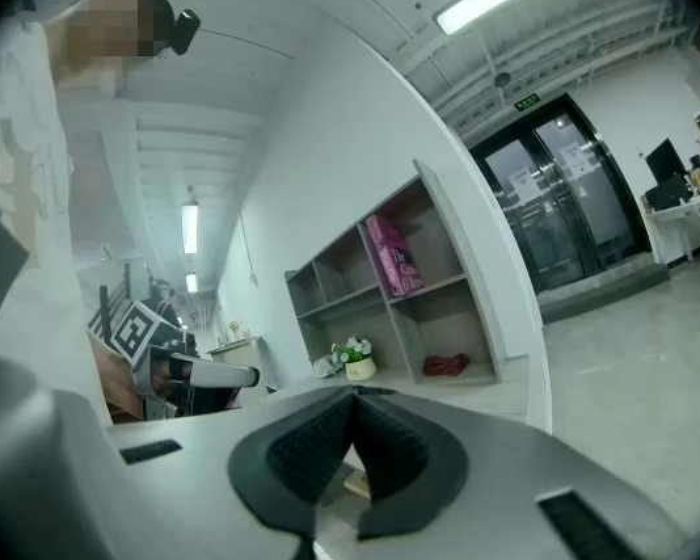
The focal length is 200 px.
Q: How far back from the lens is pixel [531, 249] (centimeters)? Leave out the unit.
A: 224.9
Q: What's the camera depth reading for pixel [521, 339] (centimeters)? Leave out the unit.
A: 44.1
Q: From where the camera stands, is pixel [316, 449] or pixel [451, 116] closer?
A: pixel [316, 449]
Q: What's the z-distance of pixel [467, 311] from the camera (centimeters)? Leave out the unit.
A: 55.2
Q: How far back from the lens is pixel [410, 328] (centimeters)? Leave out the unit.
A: 64.1
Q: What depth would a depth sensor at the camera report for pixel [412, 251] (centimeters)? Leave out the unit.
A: 66.8
